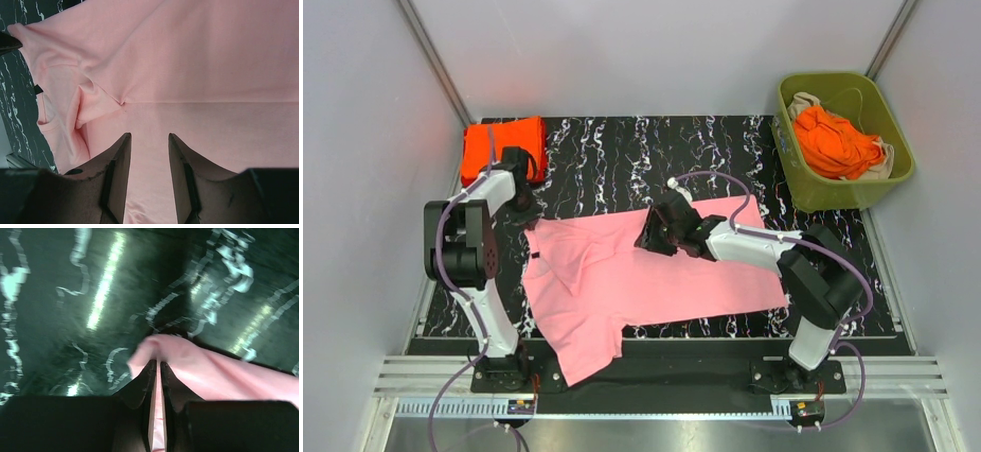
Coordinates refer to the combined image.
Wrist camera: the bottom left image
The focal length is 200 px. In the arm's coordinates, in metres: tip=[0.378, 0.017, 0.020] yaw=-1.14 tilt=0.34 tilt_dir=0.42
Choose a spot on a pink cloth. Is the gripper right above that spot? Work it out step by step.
Pink cloth: pixel (224, 374)
Going straight down, the gripper lands at: (158, 367)
Gap right in the picture ≈ 0.053 m
Gap up in the picture ≈ -0.009 m
Picture right, in the arm's axes = (cos(yaw), sin(yaw)) = (cos(-1.14), sin(-1.14)) = (0.418, -0.909)
Picture up, in the arm's axes = (-sin(yaw), cos(yaw)) = (0.909, 0.418)
Move = gap right · picture right + gap up · picture up = 0.053 · (0.418, -0.909) + (-0.009) · (0.909, 0.418) = (0.014, -0.052) m
Target = tip + move = (0.378, 0.017) + (0.014, -0.052) = (0.392, -0.035) m
Length of the move = √(0.014² + (-0.052)²) = 0.054 m
Lined up (within 0.02 m)? 0.054 ≥ 0.02, so no
